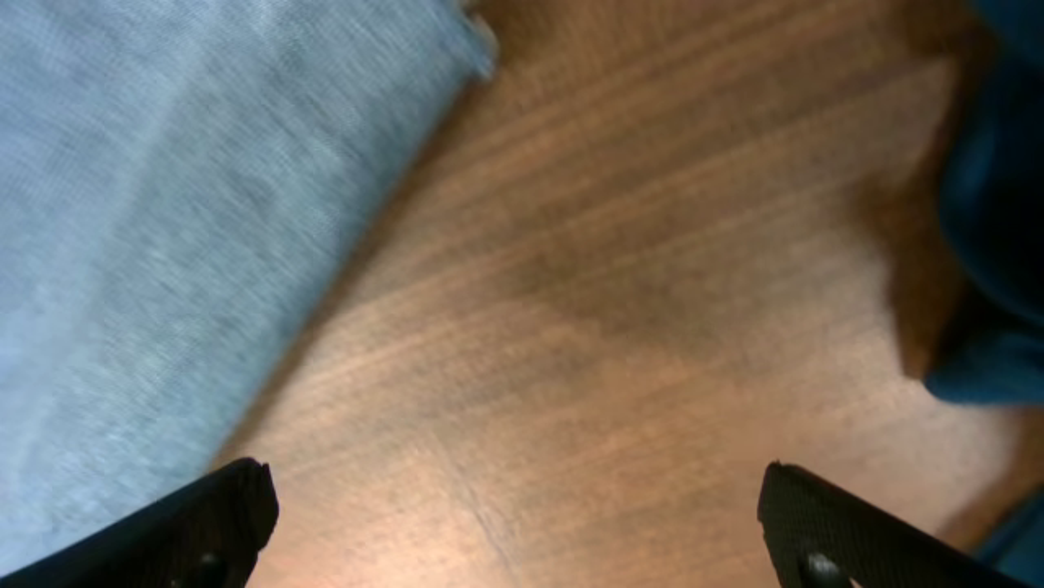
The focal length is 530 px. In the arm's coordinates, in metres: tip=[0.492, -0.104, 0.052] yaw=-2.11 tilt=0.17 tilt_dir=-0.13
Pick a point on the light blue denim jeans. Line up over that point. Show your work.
Light blue denim jeans: at (216, 121)
Where the gripper would land: (532, 357)
Error right in the image ≈ -0.086 m
Error up in the image ≈ 0.065 m
Image right, in the arm's axes = (cos(yaw), sin(yaw)) = (cos(-2.11), sin(-2.11)) = (-0.513, -0.858)
Image up, in the arm's axes = (-sin(yaw), cos(yaw)) = (0.858, -0.513)
Move = error right · image right + error up · image up = -0.086 · (-0.513, -0.858) + 0.065 · (0.858, -0.513) = (0.100, 0.040) m
Target = tip + move = (0.492, -0.104) + (0.100, 0.040) = (0.592, -0.064) m
Distance to move = √(0.100² + 0.040²) = 0.108 m
Lined up already (within 0.02 m)? 0.108 ≥ 0.02, so no
